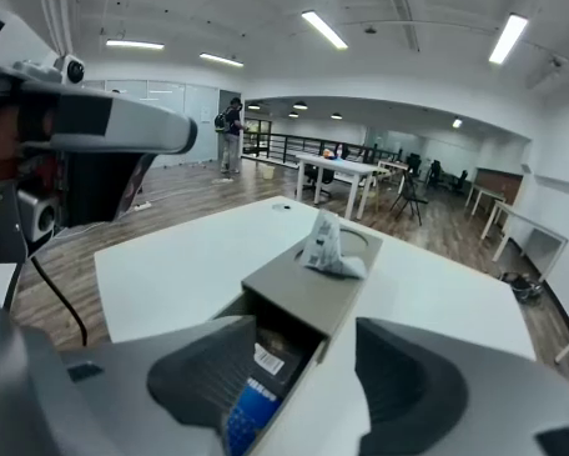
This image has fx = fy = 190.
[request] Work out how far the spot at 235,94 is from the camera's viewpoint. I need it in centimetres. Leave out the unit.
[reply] 512
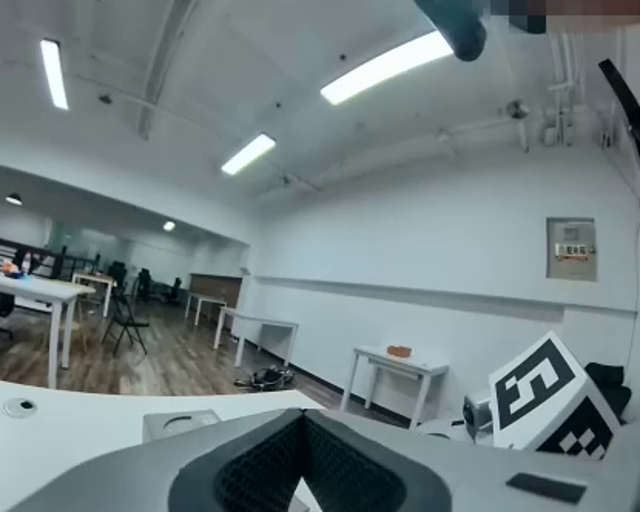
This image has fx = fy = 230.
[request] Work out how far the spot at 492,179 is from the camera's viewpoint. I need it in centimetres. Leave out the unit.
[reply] 210
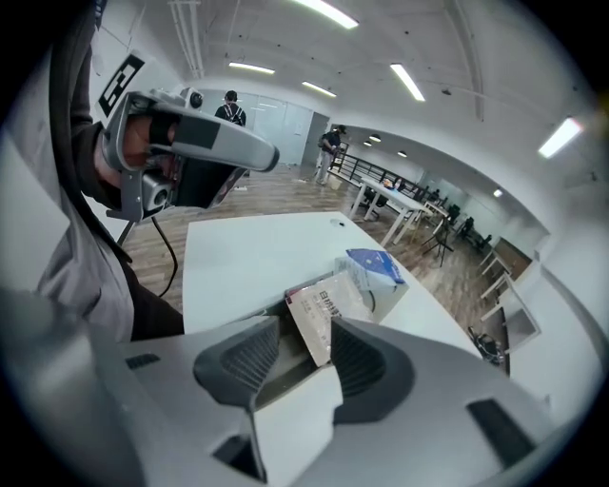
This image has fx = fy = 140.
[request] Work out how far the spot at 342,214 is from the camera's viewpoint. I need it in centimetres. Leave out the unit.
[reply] 61
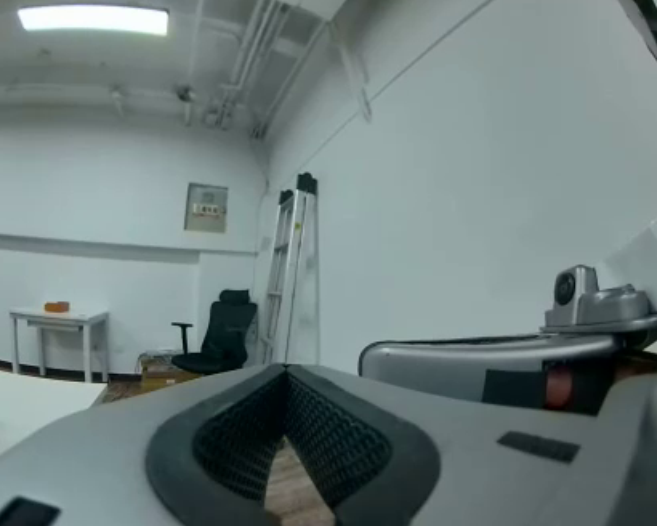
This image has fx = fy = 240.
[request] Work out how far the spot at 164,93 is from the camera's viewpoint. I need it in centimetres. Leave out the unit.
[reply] 175
